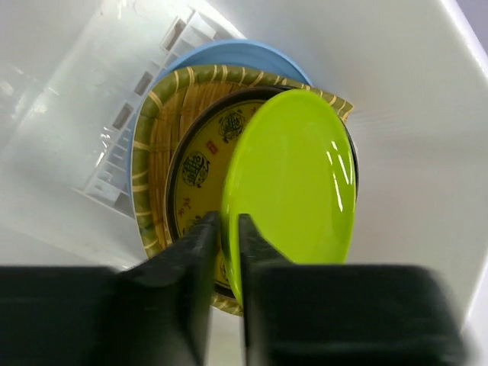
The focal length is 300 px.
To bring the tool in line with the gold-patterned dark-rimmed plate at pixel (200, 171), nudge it left.
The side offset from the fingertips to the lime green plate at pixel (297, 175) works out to 45 mm right.
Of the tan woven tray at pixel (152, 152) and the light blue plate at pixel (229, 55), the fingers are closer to the tan woven tray.
